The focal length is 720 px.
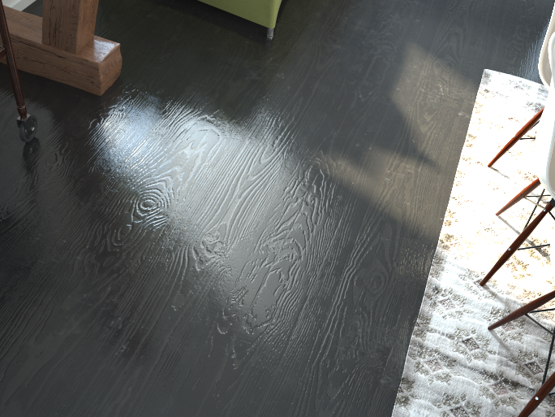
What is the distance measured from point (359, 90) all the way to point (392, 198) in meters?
0.70

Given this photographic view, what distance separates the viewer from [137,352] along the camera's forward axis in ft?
6.74

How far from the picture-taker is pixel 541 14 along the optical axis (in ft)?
13.1

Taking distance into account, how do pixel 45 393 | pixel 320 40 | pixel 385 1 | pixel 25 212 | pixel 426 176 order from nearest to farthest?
pixel 45 393 → pixel 25 212 → pixel 426 176 → pixel 320 40 → pixel 385 1

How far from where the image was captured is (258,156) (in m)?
2.77

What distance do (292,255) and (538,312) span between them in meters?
0.84

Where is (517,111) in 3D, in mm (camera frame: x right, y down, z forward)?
(1074, -432, 3242)

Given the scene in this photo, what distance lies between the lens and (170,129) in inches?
111

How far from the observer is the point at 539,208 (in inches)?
109

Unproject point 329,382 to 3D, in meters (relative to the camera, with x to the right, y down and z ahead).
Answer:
(0.15, 0.50, 2.07)

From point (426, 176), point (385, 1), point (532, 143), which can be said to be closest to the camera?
point (426, 176)

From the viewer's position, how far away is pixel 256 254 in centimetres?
240

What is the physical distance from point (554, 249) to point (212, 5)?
219 cm

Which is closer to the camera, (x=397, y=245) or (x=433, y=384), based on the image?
(x=433, y=384)

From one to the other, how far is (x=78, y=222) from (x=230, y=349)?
70cm

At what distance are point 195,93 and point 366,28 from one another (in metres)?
1.07

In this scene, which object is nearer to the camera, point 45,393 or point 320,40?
point 45,393

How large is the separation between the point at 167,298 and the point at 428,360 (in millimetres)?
821

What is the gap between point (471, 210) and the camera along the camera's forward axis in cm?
271

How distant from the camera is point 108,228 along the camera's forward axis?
2.39 metres

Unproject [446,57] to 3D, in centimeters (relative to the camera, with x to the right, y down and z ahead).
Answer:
(82, -73, 352)

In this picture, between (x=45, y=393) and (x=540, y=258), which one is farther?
(x=540, y=258)

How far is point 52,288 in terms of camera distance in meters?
2.18
